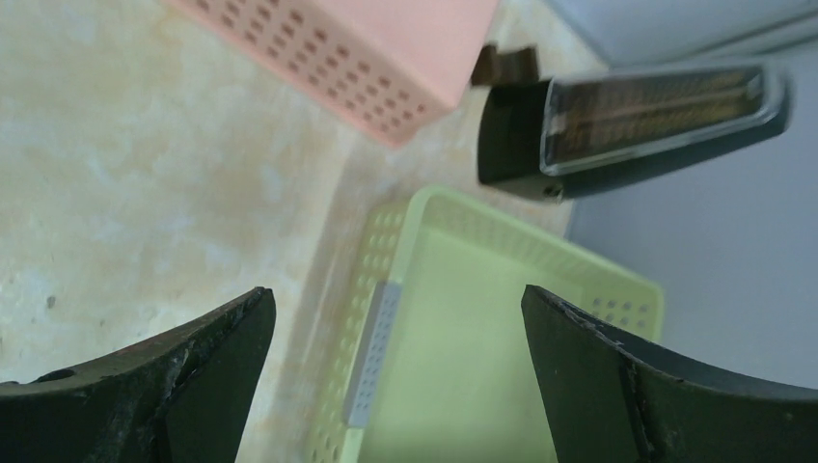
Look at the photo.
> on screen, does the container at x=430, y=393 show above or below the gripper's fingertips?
below
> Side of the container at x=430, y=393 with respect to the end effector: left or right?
right
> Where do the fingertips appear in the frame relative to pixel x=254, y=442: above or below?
above
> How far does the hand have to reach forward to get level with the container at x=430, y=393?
4.4 cm
